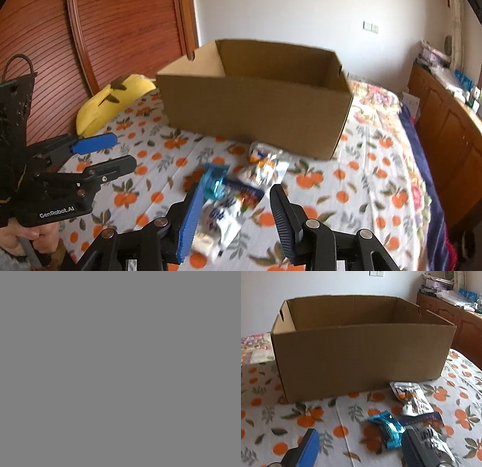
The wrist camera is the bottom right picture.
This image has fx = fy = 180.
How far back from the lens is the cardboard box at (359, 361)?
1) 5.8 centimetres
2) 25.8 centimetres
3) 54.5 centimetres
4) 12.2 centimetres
2) 25.8 centimetres
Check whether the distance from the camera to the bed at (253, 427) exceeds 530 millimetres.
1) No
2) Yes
1) No
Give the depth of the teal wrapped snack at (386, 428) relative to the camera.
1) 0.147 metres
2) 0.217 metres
2) 0.217 metres
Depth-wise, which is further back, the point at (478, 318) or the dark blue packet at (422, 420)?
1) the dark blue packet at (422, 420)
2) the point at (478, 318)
2) the point at (478, 318)
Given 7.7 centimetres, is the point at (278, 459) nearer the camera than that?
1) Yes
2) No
2) No
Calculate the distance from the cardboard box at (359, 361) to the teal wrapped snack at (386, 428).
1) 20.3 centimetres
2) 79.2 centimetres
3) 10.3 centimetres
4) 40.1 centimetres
3) 10.3 centimetres
